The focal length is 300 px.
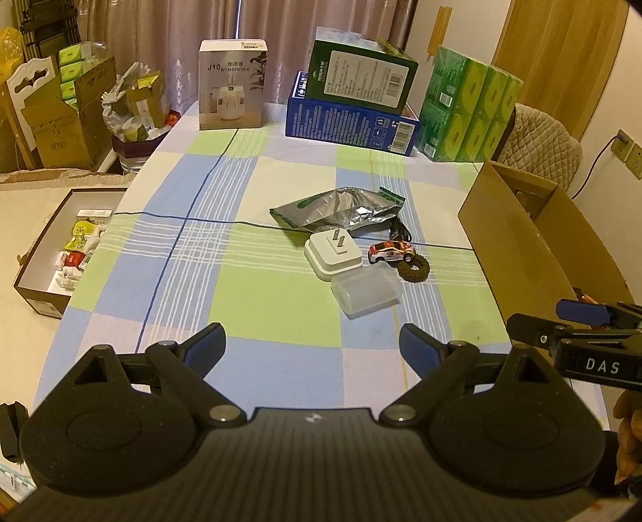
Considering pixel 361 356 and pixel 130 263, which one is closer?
pixel 361 356

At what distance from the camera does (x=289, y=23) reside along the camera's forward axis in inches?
44.89

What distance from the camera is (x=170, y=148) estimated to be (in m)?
0.51

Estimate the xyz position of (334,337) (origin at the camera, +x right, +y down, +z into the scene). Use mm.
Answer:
(23, 90, 323)

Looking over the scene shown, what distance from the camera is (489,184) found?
1.357ft

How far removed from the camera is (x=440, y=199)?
53.9 cm

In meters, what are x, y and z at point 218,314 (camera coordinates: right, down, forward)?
(-0.105, 0.065, 0.320)

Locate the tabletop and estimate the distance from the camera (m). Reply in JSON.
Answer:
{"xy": [257, 297], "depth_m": 0.342}

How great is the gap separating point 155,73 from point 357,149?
0.92 metres

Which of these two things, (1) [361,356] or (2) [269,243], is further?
(2) [269,243]

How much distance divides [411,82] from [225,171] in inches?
15.44

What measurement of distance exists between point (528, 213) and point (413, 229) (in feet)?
0.95

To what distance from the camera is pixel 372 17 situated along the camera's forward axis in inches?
42.82

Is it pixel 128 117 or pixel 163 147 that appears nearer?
pixel 163 147

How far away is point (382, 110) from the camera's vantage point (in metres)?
0.55

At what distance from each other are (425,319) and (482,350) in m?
0.09

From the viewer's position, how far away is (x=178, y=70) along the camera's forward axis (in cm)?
126.2

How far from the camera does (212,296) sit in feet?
1.09
